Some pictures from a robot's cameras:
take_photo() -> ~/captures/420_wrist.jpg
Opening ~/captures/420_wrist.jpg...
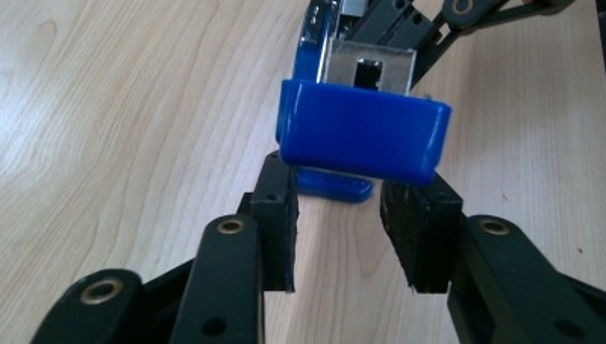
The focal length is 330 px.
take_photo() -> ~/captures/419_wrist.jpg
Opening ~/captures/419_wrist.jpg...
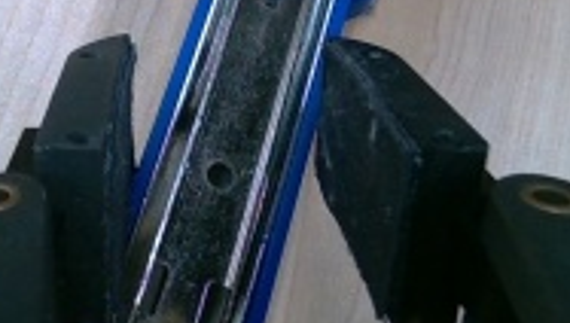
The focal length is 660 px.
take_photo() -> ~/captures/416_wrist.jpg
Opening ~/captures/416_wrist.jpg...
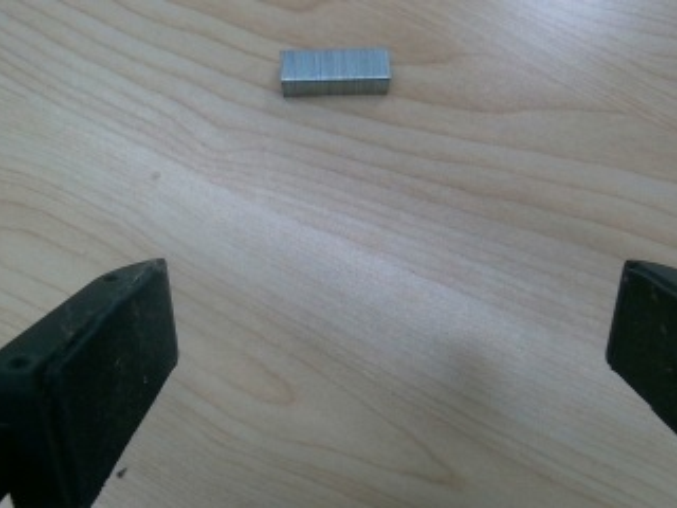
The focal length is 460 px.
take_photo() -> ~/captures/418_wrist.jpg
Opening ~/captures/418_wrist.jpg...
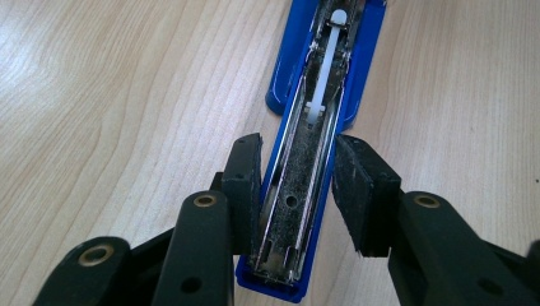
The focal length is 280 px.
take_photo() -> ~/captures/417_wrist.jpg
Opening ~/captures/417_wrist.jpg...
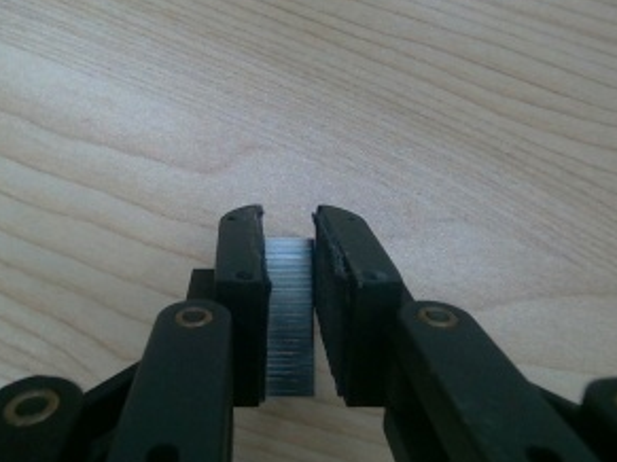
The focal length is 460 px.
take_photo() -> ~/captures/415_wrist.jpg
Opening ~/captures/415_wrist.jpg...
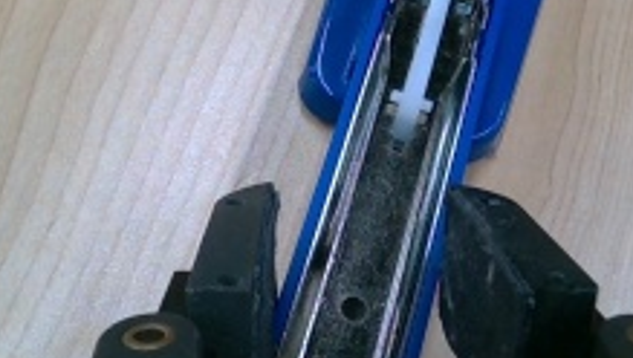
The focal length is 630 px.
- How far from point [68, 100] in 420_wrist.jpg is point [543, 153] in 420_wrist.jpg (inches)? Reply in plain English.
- Measured in 3D, the distance from point [543, 153] in 420_wrist.jpg to point [68, 100] in 420_wrist.jpg is 10.5 inches.
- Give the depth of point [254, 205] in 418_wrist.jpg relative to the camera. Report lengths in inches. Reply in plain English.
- Relative to the camera, point [254, 205] in 418_wrist.jpg sits at a depth of 3.1 inches.
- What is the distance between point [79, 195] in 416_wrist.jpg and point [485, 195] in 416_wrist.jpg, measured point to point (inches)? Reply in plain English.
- Between point [79, 195] in 416_wrist.jpg and point [485, 195] in 416_wrist.jpg, the distance is 5.0 inches.
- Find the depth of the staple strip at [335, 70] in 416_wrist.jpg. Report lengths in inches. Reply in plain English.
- The image puts the staple strip at [335, 70] in 416_wrist.jpg at a depth of 5.9 inches.
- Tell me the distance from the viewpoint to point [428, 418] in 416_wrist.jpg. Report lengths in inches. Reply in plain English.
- Looking through the camera, point [428, 418] in 416_wrist.jpg is about 5.0 inches away.
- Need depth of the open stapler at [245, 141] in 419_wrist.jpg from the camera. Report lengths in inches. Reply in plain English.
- The depth of the open stapler at [245, 141] in 419_wrist.jpg is 3.8 inches.
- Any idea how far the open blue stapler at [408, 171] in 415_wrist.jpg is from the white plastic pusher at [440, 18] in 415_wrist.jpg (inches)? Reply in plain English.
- The distance separating the open blue stapler at [408, 171] in 415_wrist.jpg and the white plastic pusher at [440, 18] in 415_wrist.jpg is roughly 1.2 inches.
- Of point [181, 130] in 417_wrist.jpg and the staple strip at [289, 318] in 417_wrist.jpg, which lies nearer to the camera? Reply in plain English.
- Comparing point [181, 130] in 417_wrist.jpg with the staple strip at [289, 318] in 417_wrist.jpg, the nearer to the camera is the staple strip at [289, 318] in 417_wrist.jpg.
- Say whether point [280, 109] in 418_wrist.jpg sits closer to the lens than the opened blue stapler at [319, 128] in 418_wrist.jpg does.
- no
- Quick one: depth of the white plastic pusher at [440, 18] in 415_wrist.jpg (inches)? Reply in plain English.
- The distance between the lens and the white plastic pusher at [440, 18] in 415_wrist.jpg is 4.6 inches.
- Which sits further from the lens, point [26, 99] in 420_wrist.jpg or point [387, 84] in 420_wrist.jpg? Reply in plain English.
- Of point [387, 84] in 420_wrist.jpg and point [26, 99] in 420_wrist.jpg, the one sitting further away is point [26, 99] in 420_wrist.jpg.
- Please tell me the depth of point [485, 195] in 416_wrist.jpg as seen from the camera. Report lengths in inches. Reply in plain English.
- The camera sees point [485, 195] in 416_wrist.jpg at a depth of 5.7 inches.
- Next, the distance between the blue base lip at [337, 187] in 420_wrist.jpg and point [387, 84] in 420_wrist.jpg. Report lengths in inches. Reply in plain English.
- From the blue base lip at [337, 187] in 420_wrist.jpg to point [387, 84] in 420_wrist.jpg it is 3.8 inches.
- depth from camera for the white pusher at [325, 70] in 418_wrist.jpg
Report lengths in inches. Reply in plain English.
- The camera is separated from the white pusher at [325, 70] in 418_wrist.jpg by 4.3 inches.
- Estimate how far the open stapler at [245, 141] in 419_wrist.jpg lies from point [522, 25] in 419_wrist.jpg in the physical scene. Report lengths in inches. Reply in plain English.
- The 3D distance between point [522, 25] in 419_wrist.jpg and the open stapler at [245, 141] in 419_wrist.jpg comes to 3.7 inches.
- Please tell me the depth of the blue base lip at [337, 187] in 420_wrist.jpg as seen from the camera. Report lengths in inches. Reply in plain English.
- The image puts the blue base lip at [337, 187] in 420_wrist.jpg at a depth of 6.3 inches.
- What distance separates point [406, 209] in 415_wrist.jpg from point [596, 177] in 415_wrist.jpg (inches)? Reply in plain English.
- The distance of point [406, 209] in 415_wrist.jpg from point [596, 177] in 415_wrist.jpg is about 3.1 inches.
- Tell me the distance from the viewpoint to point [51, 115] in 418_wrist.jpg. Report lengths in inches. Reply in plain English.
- The image puts point [51, 115] in 418_wrist.jpg at a depth of 5.6 inches.
